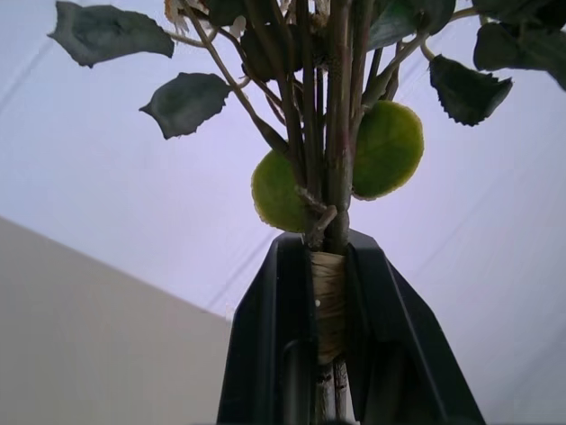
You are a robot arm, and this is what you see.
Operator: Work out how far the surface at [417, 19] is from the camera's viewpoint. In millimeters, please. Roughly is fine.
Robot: 90 millimeters
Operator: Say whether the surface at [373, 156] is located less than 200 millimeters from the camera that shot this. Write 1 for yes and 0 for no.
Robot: 1
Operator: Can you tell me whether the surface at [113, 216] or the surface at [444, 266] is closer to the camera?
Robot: the surface at [113, 216]
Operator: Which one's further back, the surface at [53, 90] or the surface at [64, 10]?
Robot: the surface at [53, 90]
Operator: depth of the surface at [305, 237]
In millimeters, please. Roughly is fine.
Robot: 86 millimeters
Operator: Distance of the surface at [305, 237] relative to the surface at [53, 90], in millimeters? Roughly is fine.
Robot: 445 millimeters
